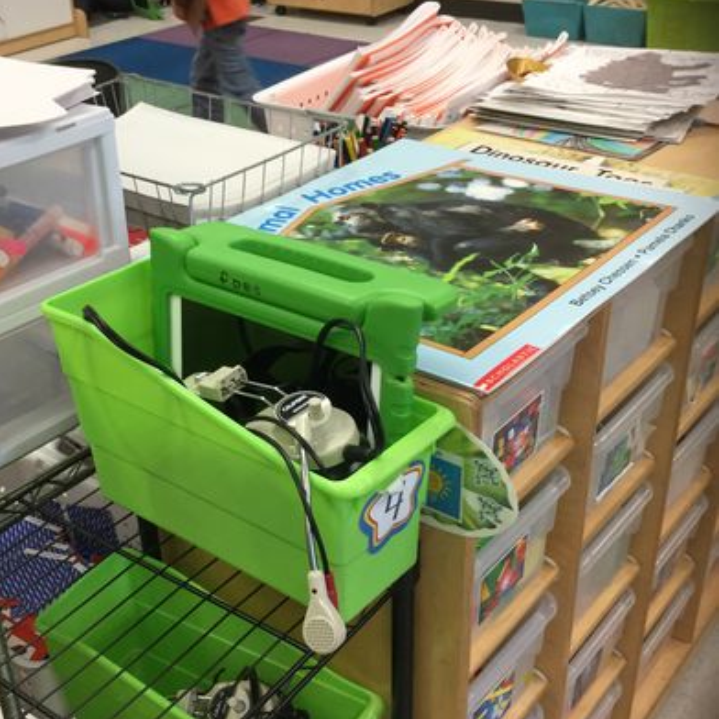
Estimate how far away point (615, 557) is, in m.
1.397
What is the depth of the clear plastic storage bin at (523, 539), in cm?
114.6
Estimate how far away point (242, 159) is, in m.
1.317
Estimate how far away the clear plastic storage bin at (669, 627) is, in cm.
172.6
